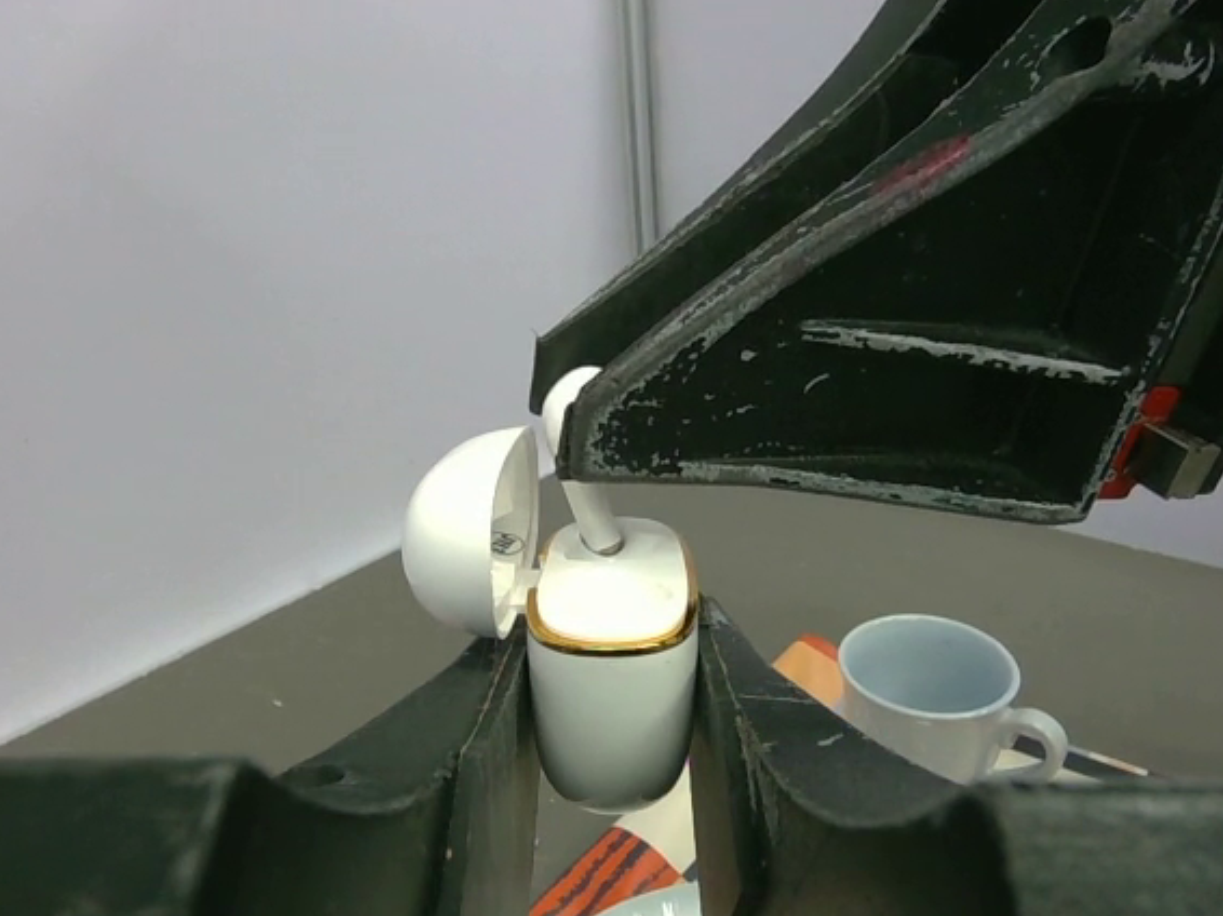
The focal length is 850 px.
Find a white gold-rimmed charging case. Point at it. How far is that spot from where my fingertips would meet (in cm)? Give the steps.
Where the fingertips would meet: at (615, 618), depth ≈ 14.9 cm
White gold-rimmed charging case: at (610, 616), depth ≈ 10.7 cm
Forward = object depth − fingertip depth = 10.7 − 14.9 = -4.2 cm
Right of the fingertips ≈ -0.1 cm
Down from the fingertips ≈ -0.6 cm
Distance = √(forward² + right² + down²) = √((-4.2)² + (-0.1)² + (-0.6)²) = 4.2 cm
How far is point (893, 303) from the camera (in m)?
0.119
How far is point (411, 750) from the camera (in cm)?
8.2
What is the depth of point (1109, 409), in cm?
12.0
